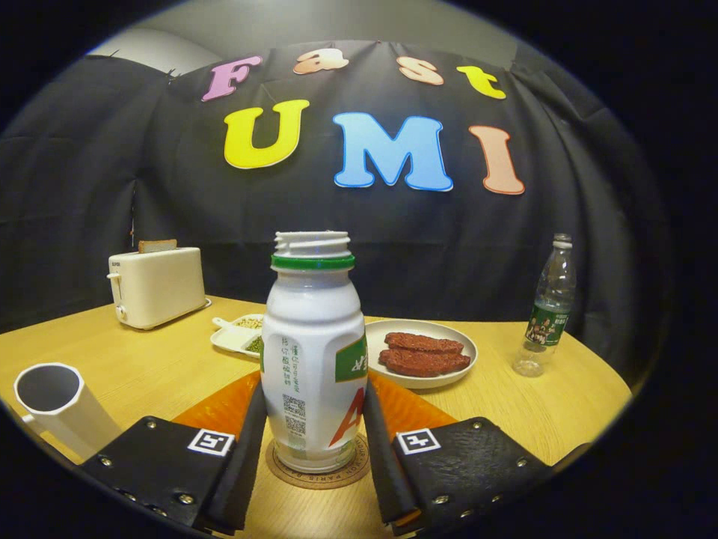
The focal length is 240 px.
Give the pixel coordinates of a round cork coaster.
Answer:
(349, 470)

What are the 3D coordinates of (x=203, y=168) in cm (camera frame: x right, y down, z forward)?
(-53.2, -42.5, 67.2)

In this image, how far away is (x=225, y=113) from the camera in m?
0.637

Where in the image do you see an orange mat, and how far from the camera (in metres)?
[208,409], 0.076 metres

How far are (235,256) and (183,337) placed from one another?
438 millimetres

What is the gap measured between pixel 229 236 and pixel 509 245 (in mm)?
889

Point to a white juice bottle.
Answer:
[312, 352]

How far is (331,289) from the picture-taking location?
0.320 feet

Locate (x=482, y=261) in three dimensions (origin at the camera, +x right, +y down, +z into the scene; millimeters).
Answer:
(371, -30, 669)

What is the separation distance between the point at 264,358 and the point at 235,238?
71.8cm

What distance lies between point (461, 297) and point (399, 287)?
0.652 ft

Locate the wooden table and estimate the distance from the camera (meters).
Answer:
(147, 366), 0.221 meters

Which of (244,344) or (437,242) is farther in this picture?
(437,242)

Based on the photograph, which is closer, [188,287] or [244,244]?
[188,287]

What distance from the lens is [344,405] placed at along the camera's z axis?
3.92 inches

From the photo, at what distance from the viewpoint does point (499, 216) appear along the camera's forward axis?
2.120 feet

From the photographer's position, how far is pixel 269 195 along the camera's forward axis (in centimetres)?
67.9

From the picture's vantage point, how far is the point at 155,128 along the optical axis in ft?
2.051

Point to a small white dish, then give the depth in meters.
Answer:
[238,335], 0.340 meters

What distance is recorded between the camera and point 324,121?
0.635 m

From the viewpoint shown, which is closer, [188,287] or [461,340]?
[461,340]

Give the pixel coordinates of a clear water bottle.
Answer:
[547, 308]

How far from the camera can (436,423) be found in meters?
0.081
